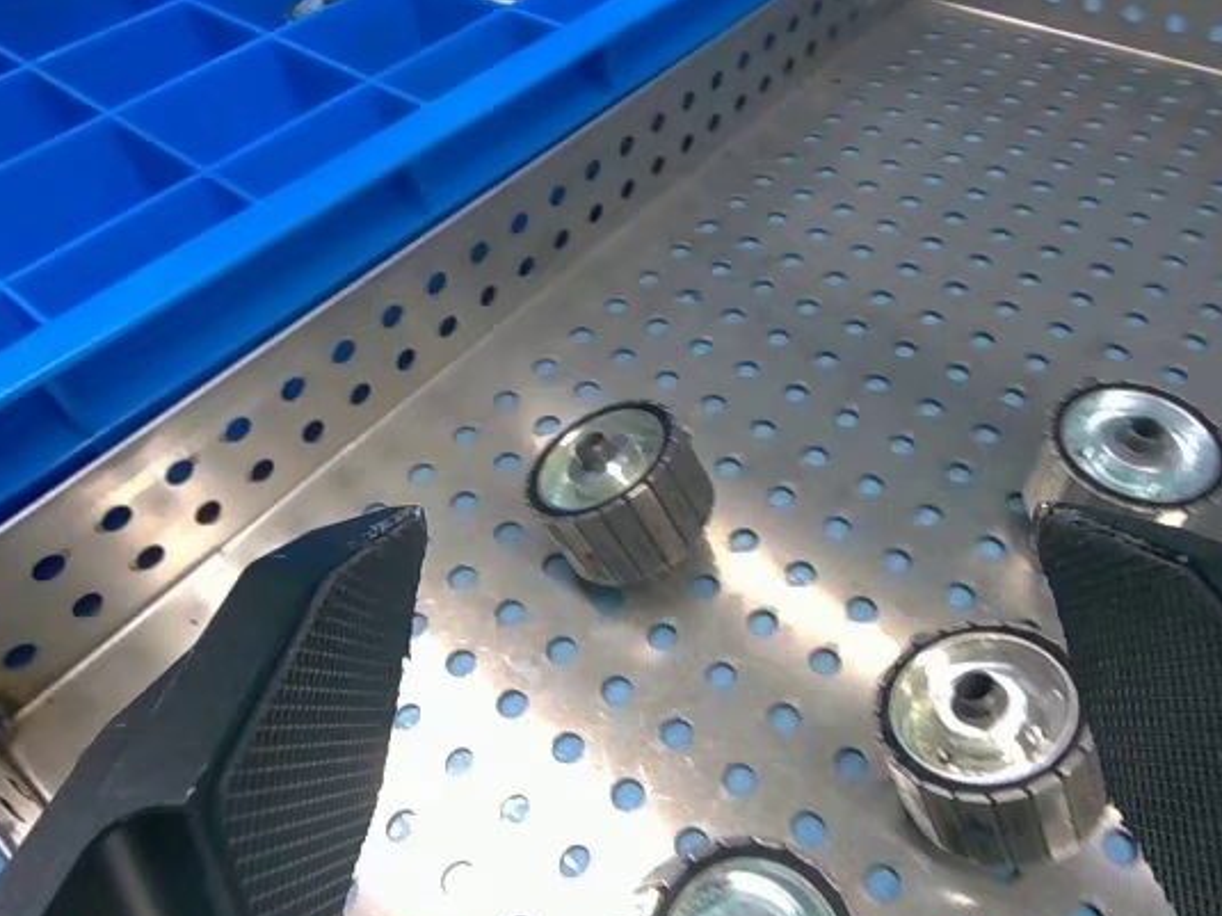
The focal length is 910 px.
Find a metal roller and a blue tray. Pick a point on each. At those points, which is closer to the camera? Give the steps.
Metal roller: pixel (622, 492), depth ≈ 19.3 cm
Blue tray: pixel (154, 165), depth ≈ 27.3 cm
Comparison: 19.3 < 27.3
Closer to the camera: metal roller
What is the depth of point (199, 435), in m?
0.206
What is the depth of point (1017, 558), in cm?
21.6
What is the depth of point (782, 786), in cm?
18.3
